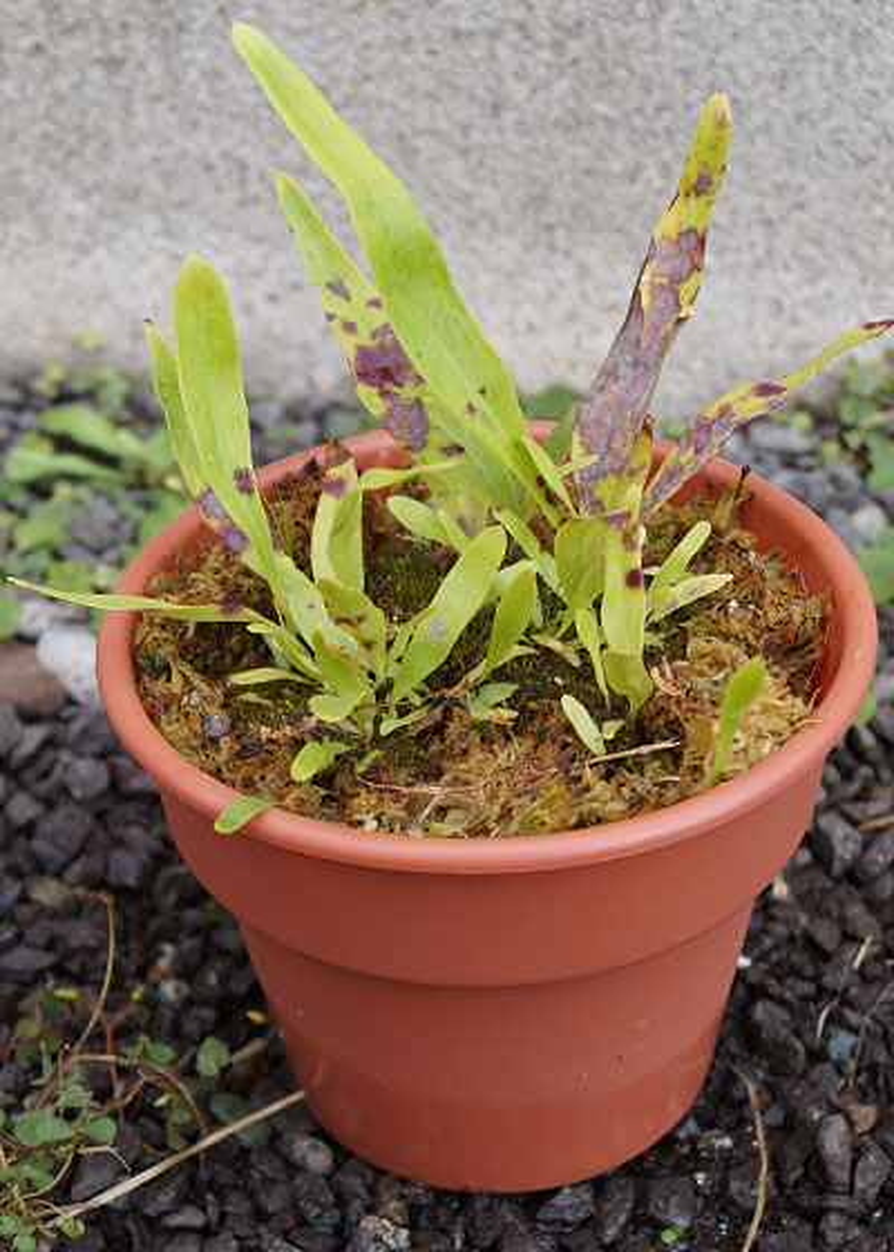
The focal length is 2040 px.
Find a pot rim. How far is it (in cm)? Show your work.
Position in the image: (512, 846)
Edges: (124, 738), (854, 712)
Span in pixels = √((854 − 124)² + (738 − 712)²) = 730 px
Physical span ≈ 13.8 cm
Distance from the camera = focal length × physical span / span in pixels = 2040 × 13.8 / 730 = 38.6 cm
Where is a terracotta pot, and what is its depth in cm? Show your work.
Position in the image: (508, 931)
Edges: (267, 998), (803, 830)
Span in pixels = √((803 − 267)² + (998 − 830)²) = 562 px
Physical span ≈ 11.4 cm
Distance from the camera = focal length × physical span / span in pixels = 2040 × 11.4 / 562 = 41.4 cm
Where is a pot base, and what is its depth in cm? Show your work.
Position in the image: (501, 1063)
Edges: (291, 1067), (711, 1054)
Span in pixels = √((711 − 291)² + (1067 − 1054)²) = 420 px
Physical span ≈ 9.1 cm
Distance from the camera = focal length × physical span / span in pixels = 2040 × 9.1 / 420 = 44.2 cm
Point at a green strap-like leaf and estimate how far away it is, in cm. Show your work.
Position in the image: (407, 278)
Edges: (242, 23), (550, 510)
Span in pixels = √((550 − 242)² + (510 − 23)²) = 576 px
Physical span ≈ 11.0 cm
Distance from the camera = focal length × physical span / span in pixels = 2040 × 11.0 / 576 = 39.0 cm
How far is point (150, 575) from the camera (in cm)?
44.6
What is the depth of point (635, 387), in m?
0.408
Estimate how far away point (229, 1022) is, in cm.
51.4
